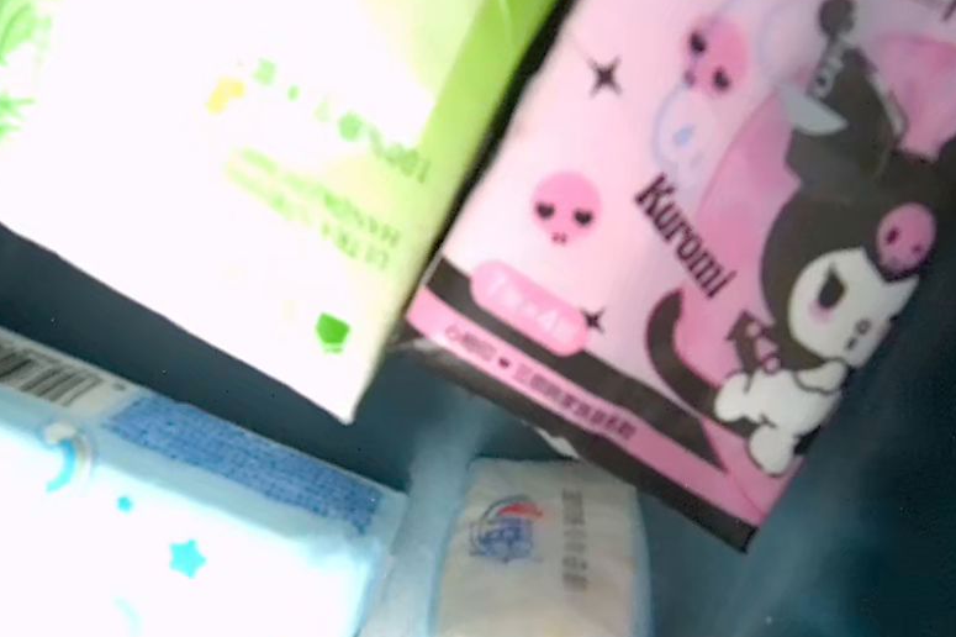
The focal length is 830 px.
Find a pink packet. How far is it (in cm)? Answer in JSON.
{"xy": [828, 25], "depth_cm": 8.5}
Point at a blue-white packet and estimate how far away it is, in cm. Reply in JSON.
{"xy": [70, 580], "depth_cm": 10.5}
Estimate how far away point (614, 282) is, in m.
0.09
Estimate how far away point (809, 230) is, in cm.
9.0
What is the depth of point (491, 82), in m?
0.09
